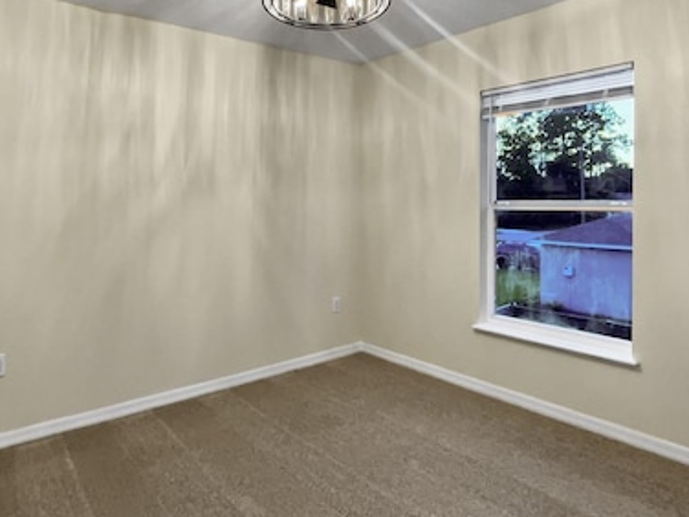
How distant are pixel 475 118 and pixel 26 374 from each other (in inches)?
122

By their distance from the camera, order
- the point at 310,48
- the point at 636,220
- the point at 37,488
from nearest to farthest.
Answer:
the point at 37,488 < the point at 636,220 < the point at 310,48

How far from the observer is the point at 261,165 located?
140 inches

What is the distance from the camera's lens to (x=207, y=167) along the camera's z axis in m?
3.26

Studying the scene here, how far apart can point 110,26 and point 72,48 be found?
274 millimetres

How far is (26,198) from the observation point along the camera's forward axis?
2.54 m

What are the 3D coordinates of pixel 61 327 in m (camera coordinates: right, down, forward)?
(-1.59, 0.38, 2.71)

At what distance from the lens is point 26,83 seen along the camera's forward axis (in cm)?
251

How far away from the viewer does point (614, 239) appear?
2961 millimetres

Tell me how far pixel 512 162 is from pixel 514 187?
0.17 metres

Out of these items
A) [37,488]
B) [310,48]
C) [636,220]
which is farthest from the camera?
[310,48]

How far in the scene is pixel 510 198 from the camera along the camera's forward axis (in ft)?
11.2

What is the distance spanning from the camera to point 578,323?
3.20 metres

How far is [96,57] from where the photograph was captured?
274 cm

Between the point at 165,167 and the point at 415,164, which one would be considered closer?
the point at 165,167

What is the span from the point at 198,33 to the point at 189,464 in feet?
8.41

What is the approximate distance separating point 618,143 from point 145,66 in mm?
2742

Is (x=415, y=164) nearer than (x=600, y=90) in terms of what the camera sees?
No

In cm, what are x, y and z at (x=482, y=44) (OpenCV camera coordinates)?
(87, -137, 330)

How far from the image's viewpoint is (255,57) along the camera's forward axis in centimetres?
348

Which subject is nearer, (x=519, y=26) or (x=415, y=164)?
(x=519, y=26)

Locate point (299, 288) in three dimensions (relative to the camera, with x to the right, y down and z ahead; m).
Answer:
(-0.36, 0.23, 3.85)

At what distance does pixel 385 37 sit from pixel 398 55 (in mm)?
407
